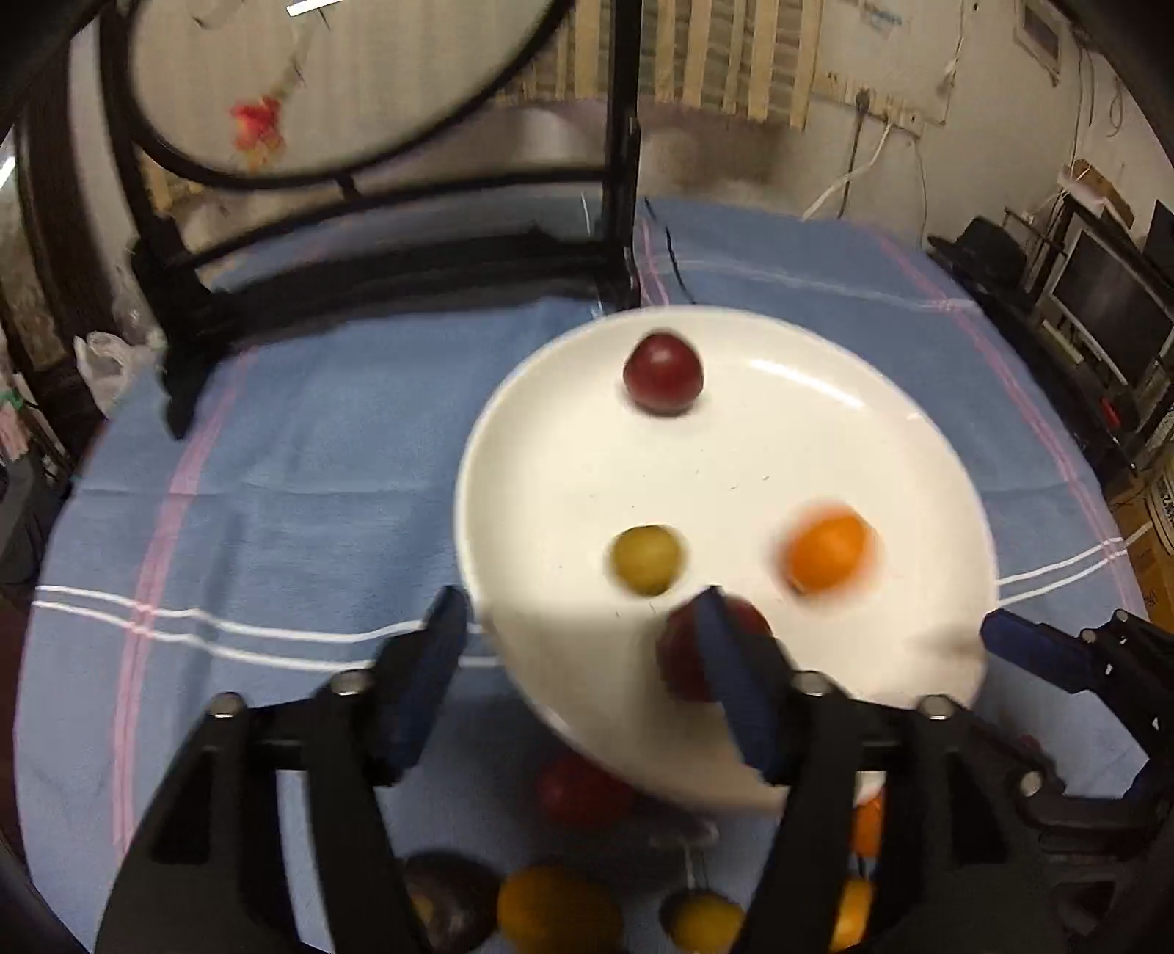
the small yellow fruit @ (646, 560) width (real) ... 2.8 centimetres.
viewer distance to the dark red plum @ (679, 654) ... 12.6 centimetres.
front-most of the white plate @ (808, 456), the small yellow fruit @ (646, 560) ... The small yellow fruit.
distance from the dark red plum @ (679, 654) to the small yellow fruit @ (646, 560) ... 4.0 centimetres.
